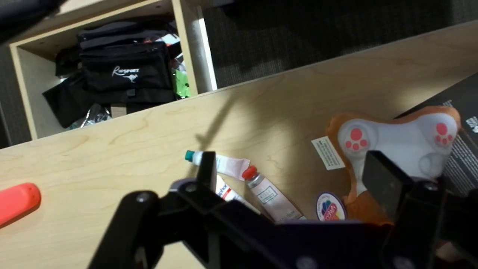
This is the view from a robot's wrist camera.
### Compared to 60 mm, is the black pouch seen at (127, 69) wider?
Yep.

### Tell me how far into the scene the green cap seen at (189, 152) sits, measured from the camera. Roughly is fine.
~297 mm.

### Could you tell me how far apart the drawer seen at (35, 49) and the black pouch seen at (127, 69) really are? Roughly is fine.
~189 mm.

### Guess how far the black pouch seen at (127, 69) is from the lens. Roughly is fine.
~490 mm.

